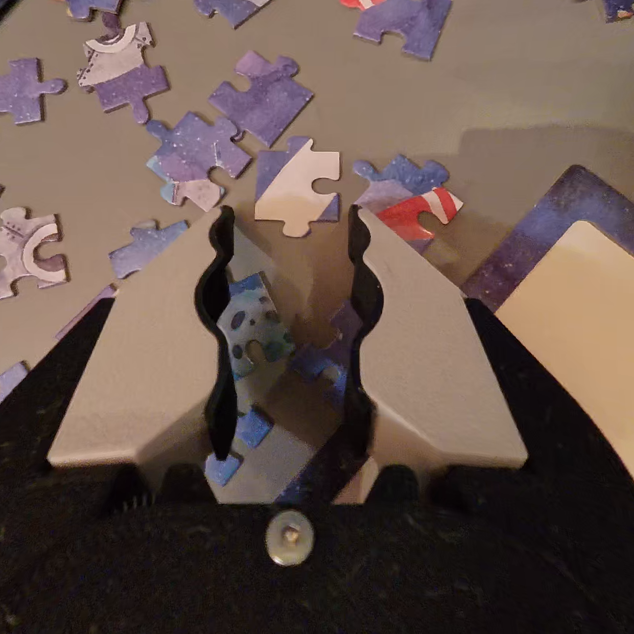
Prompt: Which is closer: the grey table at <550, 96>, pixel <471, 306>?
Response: pixel <471, 306>

